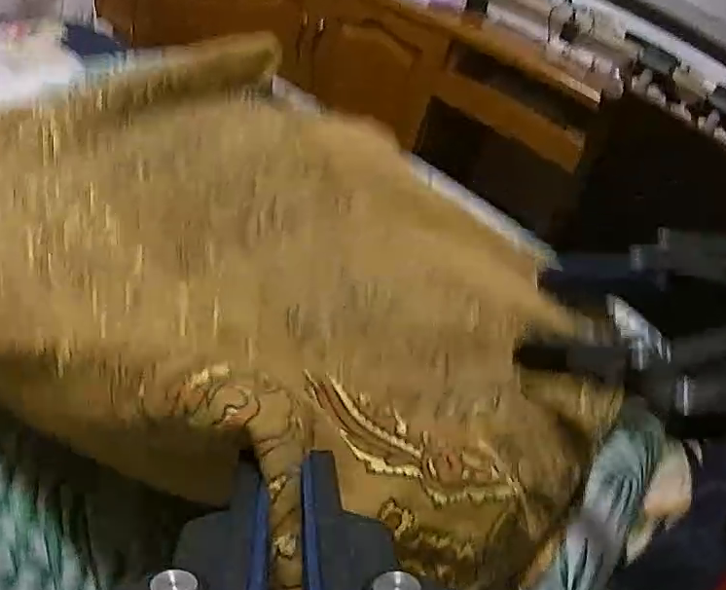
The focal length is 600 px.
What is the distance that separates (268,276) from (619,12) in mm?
1607

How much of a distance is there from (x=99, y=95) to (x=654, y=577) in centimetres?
62.7

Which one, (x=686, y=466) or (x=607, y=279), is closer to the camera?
(x=607, y=279)

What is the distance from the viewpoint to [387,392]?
0.689ft

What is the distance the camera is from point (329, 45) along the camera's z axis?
4.760 ft

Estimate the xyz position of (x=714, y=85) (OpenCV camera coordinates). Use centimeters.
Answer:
(86.4, -50.8, 122.0)

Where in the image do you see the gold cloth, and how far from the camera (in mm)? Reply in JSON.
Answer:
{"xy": [203, 291], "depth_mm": 229}

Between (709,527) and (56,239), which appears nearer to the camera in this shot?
(56,239)

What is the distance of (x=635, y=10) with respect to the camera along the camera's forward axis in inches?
55.26

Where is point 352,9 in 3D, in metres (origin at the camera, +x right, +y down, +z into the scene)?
(-0.009, -0.707, 1.379)

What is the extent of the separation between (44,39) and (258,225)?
1260mm

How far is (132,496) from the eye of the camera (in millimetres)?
176

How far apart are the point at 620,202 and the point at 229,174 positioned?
700mm

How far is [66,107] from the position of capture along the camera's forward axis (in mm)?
301

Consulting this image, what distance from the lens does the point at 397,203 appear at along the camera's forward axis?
330 millimetres

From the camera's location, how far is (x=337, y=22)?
141.5 centimetres

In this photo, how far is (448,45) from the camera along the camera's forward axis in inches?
50.47

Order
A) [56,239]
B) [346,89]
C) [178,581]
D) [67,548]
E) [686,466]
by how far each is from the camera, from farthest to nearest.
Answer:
[346,89]
[686,466]
[56,239]
[67,548]
[178,581]
